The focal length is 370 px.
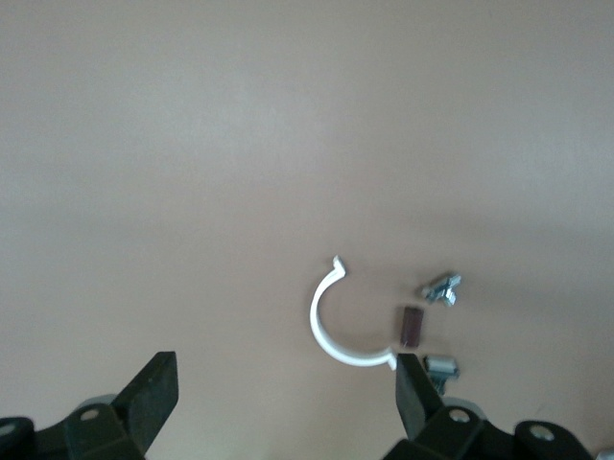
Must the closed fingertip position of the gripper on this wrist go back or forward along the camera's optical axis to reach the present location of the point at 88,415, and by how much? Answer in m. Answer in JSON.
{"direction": "back", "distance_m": 0.060}

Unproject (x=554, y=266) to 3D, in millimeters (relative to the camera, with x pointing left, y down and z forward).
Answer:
(-366, 49, 553)

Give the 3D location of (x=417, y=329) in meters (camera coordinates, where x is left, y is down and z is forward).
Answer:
(-0.166, 0.146, 0.570)

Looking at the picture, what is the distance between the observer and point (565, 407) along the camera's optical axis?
58.9 cm

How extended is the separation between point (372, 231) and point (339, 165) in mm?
114

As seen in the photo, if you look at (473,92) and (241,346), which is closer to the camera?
(473,92)

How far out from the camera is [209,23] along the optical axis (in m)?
0.548

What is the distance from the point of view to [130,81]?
57.6 cm

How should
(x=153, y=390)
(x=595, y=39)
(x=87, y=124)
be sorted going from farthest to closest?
(x=87, y=124), (x=595, y=39), (x=153, y=390)

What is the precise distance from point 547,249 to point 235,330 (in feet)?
1.663

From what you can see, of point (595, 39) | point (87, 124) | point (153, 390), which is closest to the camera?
point (153, 390)

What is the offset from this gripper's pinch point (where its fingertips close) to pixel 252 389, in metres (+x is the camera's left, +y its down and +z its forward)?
(0.090, 0.210, 0.483)

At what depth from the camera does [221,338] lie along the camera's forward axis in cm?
63.7

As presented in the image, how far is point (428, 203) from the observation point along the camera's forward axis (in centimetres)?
55.8

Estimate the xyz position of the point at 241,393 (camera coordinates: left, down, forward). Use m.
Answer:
(0.121, 0.280, 0.651)

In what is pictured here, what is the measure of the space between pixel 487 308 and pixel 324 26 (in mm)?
488

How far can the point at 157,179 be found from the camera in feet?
1.966

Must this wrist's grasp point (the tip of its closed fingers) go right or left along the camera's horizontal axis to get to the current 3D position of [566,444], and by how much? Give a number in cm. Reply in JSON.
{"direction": "right", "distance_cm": 7.5}

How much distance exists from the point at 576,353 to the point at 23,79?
0.978 m

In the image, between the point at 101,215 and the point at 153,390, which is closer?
the point at 153,390

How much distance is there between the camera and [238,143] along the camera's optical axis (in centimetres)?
57.4

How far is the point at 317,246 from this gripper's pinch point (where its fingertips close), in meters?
0.428

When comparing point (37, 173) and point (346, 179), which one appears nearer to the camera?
point (346, 179)

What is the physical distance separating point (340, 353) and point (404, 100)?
1.312ft

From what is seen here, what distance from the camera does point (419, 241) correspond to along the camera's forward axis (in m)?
0.569

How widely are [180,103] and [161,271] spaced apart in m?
0.276

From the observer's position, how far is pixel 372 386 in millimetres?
620
